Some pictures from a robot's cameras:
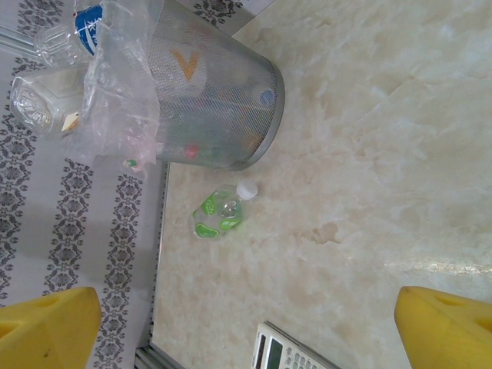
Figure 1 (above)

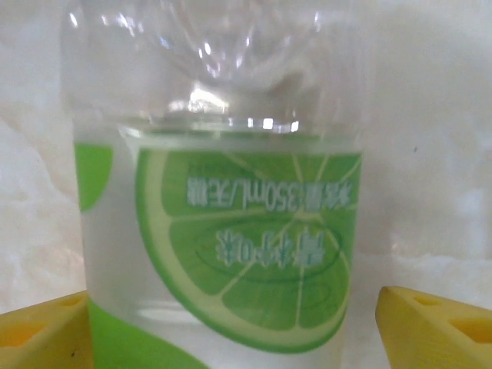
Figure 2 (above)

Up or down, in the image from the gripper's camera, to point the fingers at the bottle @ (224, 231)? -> up
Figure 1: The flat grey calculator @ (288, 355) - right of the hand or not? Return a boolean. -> true
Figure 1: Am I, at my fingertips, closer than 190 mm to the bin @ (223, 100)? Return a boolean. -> false
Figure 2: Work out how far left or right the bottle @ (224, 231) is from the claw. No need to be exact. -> left by 5 mm
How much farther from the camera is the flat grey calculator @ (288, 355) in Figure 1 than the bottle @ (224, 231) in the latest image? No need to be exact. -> 334 mm
